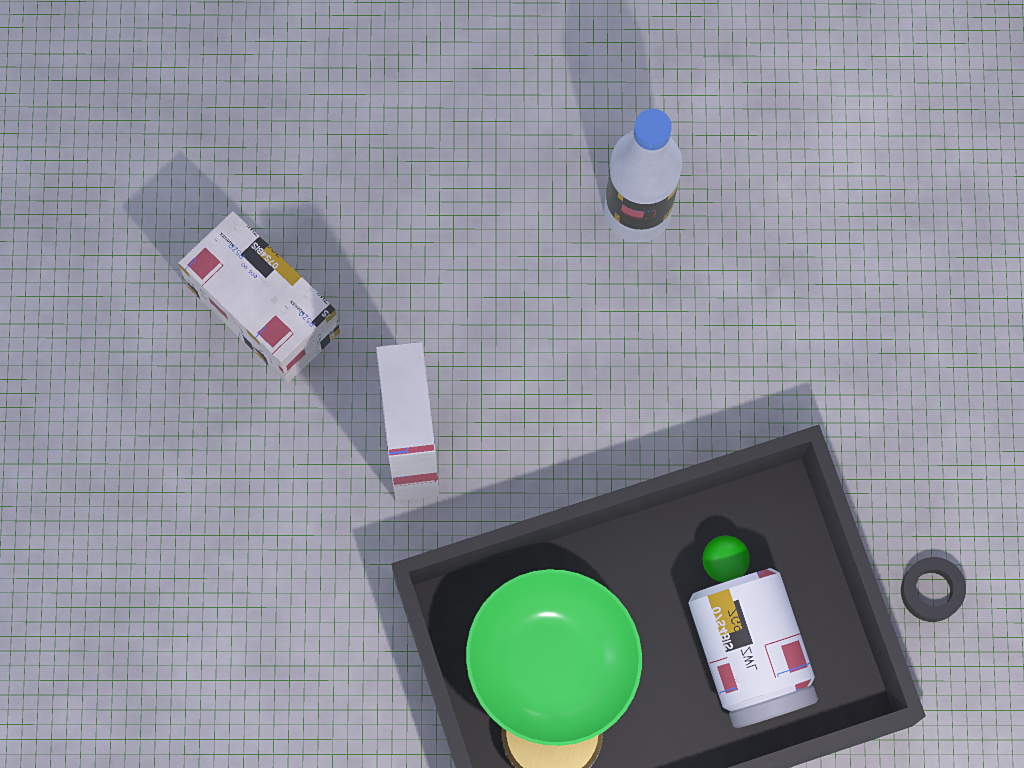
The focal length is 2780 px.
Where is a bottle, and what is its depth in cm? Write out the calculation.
Location: (643, 179)
Opposite edges: (609, 170), (678, 180)
Size in the image = √((678 - 609)² + (180 - 170)²) = 70 px
True size ≈ 5.9 cm
Distance = focal length × true size / size in the image = 2780 × 5.9 / 70 = 234.3 cm
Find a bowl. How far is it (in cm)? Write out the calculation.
Location: (554, 657)
Opposite edges: (466, 658), (641, 658)
Size in the image = 641 - 466 = 175 px
True size ≈ 14.6 cm
Distance = focal length × true size / size in the image = 2780 × 14.6 / 175 = 231.9 cm
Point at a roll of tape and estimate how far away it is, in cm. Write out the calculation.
Location: (939, 569)
Opposite edges: (910, 612), (956, 566)
Size in the image = √((956 - 910)² + (612 - 566)²) = 65 px
True size ≈ 5.6 cm
Distance = focal length × true size / size in the image = 2780 × 5.6 / 65 = 239.5 cm
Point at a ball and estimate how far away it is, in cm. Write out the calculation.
Location: (726, 558)
Opposite edges: (719, 536), (732, 579)
Size in the image = √((732 - 719)² + (579 - 536)²) = 45 px
True size ≈ 3.8 cm
Distance = focal length × true size / size in the image = 2780 × 3.8 / 45 = 234.8 cm
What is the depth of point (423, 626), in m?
2.311
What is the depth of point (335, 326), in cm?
241.5
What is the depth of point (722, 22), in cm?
251.7
